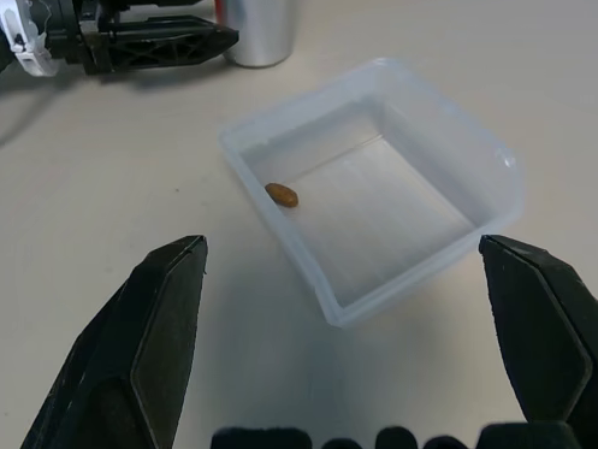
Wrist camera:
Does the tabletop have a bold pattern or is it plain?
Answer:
The tabletop is plain and pale, with only a few tiny specks.
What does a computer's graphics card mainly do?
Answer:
It mainly processes and produces the images shown on the screen.
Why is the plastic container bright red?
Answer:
It isn't red; it's a translucent whitish colour.
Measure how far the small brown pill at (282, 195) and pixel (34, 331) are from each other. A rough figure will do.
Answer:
14 cm
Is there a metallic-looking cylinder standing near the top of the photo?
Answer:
Yes, a silver cylinder stands near the top, partly cut off by the edge.
